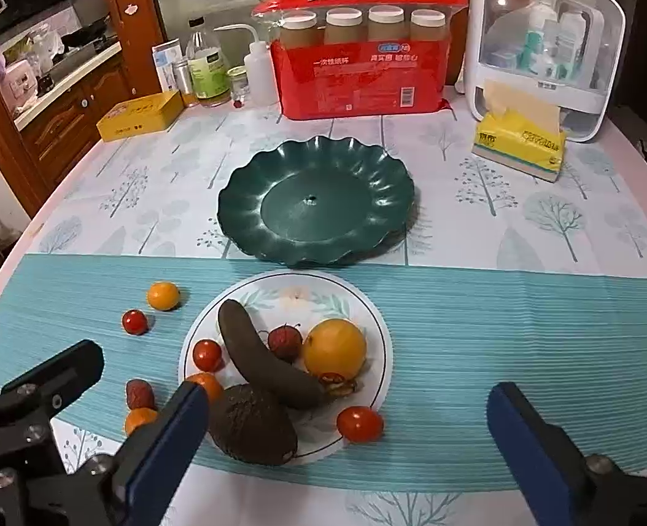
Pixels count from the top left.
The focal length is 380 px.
Is the surface at (x=62, y=392) further away from the camera than the surface at (x=568, y=243)? (yes/no)
No.
For my depth test, please say which of the surface at (x=203, y=364) and the surface at (x=189, y=296) is the farther object.
The surface at (x=189, y=296).
depth of the surface at (x=176, y=318)
~0.379 m.
How far into the scene is the surface at (x=554, y=267), counting from the camera?
~0.369 m.
